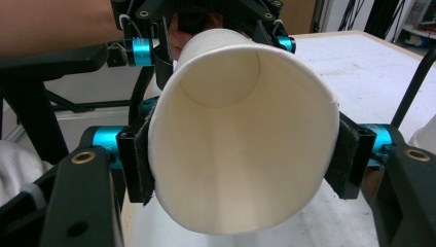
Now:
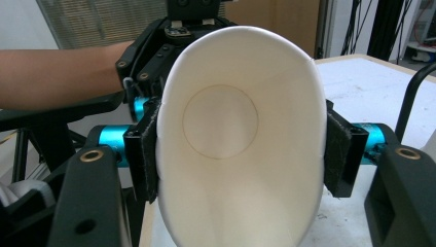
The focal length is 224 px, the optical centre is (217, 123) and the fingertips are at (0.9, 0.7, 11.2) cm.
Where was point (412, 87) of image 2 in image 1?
[421, 71]
